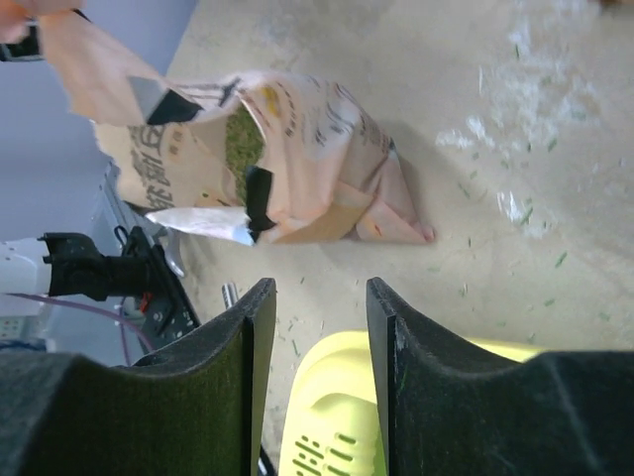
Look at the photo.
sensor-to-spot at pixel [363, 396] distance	23.0 cm
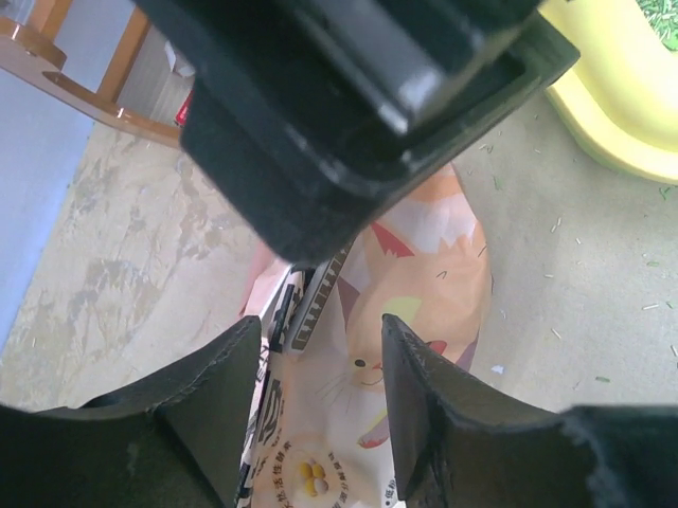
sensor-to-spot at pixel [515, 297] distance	27.9 cm
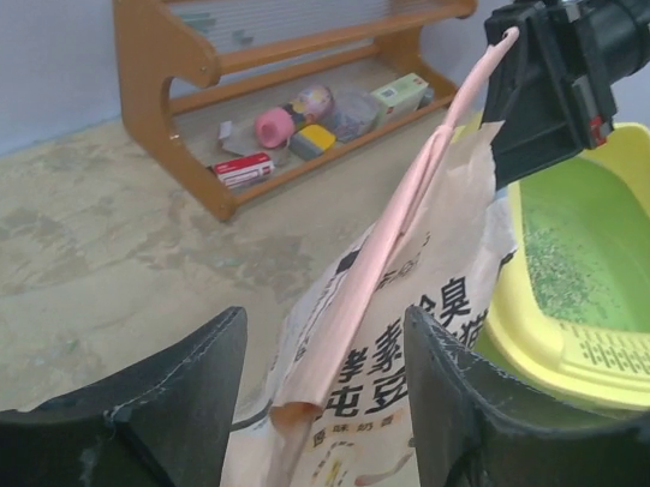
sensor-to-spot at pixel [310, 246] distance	50.9 cm
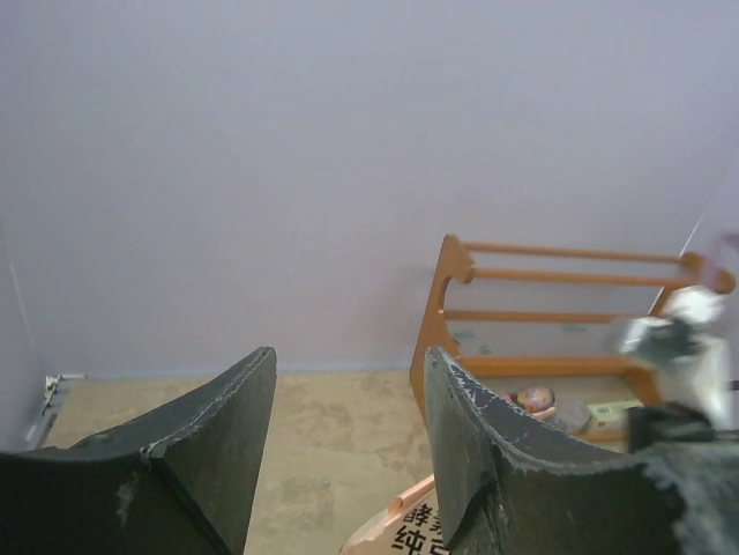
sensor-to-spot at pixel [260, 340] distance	79.2 cm
